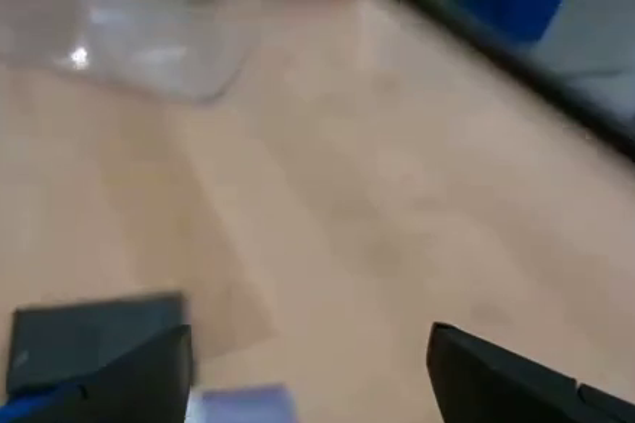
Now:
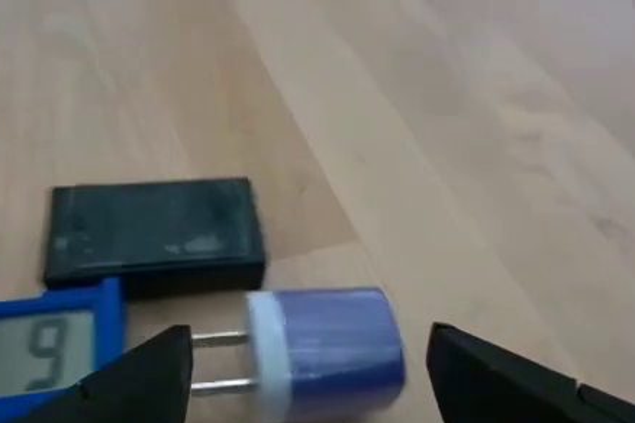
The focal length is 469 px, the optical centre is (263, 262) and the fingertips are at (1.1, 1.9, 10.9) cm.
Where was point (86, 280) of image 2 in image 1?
[43, 391]
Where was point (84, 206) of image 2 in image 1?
[42, 326]
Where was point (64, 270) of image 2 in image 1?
[24, 381]
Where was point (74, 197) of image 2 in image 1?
[33, 318]
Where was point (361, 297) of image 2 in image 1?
[267, 396]
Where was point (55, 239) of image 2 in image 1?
[17, 357]
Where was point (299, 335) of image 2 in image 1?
out of view
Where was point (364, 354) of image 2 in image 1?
out of view
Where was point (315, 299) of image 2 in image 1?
[232, 398]
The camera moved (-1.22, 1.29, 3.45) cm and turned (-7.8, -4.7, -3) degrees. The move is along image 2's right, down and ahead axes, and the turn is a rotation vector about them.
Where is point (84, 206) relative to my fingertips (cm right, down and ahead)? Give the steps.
Match in image 1: (42, 326)
Lens distortion: small
Corrected for the turn = (42, 326) rotated by (7.8, 4.7, 3) degrees = (88, 251)
Disparity in y = 251 - 206 = 45 px
Pixels from centre = 251 - 262 = -11 px
Depth = (focal length * move down - pixels from centre * move ahead) / disparity = (469 * 1.29 - (-11) * 3.45) / 45 = (605.01 - (-37.95)) / 45 = 642.96 / 45 = 14.3 cm
Right of the camera = (x - centre x) * depth / focal length = (84 - 263) * 14.3 / 469 = -5.5 cm
Down from the camera = (y - centre y) * depth / focal length = (206 - 262) * 14.3 / 469 = -1.7 cm
From the fingertips = (right, down, depth) - fingertips = (-5.5, -1.7, 14.3) - (1.1, 1.9, 10.9) = (-6.6, -3.6, 3.4) cm
Is that point where the fingertips would close? no
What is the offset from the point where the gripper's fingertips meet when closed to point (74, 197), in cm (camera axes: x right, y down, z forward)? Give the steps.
Match in image 1: (33, 318)
Lens distortion: small
Corrected for the turn = (33, 318) rotated by (7.8, 4.7, 3) degrees = (79, 242)
Disparity in y = 242 - 197 = 45 px
Pixels from centre = 242 - 262 = -20 px
Depth = (focal length * move down - pixels from centre * move ahead) / disparity = (469 * 1.29 - (-20) * 3.45) / 45 = (605.01 - (-69)) / 45 = 674.01 / 45 = 15.0 cm
Right of the camera = (x - centre x) * depth / focal length = (74 - 263) * 15.0 / 469 = -6.0 cm
Down from the camera = (y - centre y) * depth / focal length = (197 - 262) * 15.0 / 469 = -2.1 cm
From the fingertips = (right, down, depth) - fingertips = (-6.0, -2.1, 15.0) - (1.1, 1.9, 10.9) = (-7.1, -4.0, 4.1) cm
Is that point where the fingertips would close? no
